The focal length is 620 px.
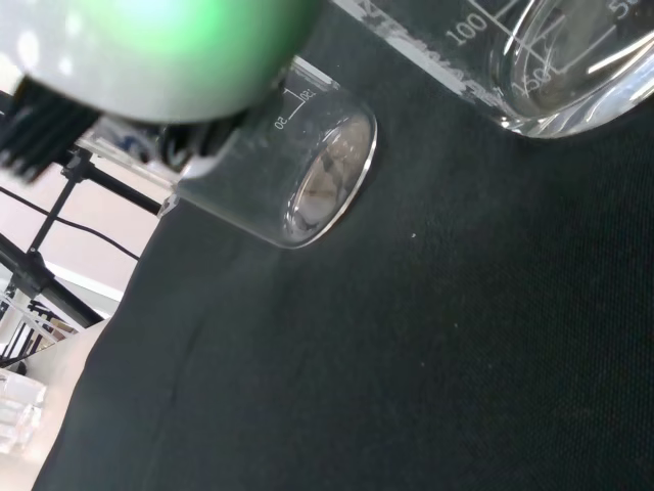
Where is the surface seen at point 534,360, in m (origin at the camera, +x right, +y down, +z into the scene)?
(0.037, 0.020, 0.113)

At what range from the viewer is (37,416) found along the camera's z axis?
2.006 feet

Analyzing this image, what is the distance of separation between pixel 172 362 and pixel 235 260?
60 mm

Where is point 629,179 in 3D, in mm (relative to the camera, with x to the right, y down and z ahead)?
(54, -12, 113)

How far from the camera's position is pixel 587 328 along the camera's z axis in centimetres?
10.6

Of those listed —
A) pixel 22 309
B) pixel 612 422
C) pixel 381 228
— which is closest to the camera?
pixel 612 422

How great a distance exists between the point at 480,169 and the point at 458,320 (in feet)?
0.135

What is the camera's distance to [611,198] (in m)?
0.115

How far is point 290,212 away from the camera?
0.238 meters

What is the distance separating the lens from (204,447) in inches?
8.73

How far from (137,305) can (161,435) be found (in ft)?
0.606

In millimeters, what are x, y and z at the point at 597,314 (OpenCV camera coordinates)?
(45, 11, 106)

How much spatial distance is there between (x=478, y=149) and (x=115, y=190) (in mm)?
831

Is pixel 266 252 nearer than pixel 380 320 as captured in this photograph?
No

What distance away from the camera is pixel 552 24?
11.6 cm

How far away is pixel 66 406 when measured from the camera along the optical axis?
1.692ft

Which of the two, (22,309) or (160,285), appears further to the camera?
(22,309)

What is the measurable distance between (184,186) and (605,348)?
0.493 ft

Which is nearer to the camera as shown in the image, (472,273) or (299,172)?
(472,273)

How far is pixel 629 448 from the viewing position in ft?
0.297

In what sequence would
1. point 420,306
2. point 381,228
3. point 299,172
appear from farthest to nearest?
point 299,172 → point 381,228 → point 420,306

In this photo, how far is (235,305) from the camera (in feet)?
0.862

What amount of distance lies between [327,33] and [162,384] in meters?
0.200
